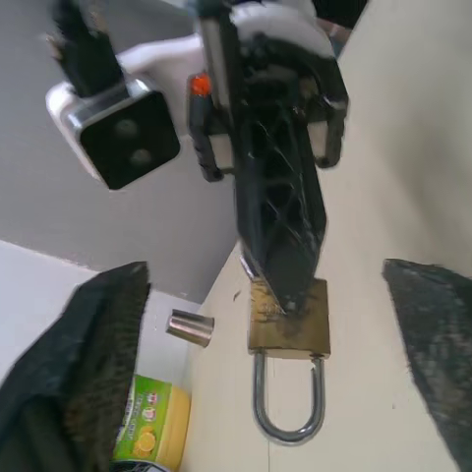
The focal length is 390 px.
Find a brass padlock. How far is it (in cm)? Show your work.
Pixel: (277, 334)
Opposite edges: (253, 361), (321, 362)
Apparent span = √((321 - 253)² + (362 - 361)²) = 68 px
Actual span ≈ 2.1 cm
Distance from the camera = focal length × actual span / apparent span = 390 × 2.1 / 68 = 12.0 cm
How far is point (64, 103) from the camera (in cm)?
14.7
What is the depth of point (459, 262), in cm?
21.2
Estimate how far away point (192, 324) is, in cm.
66.8
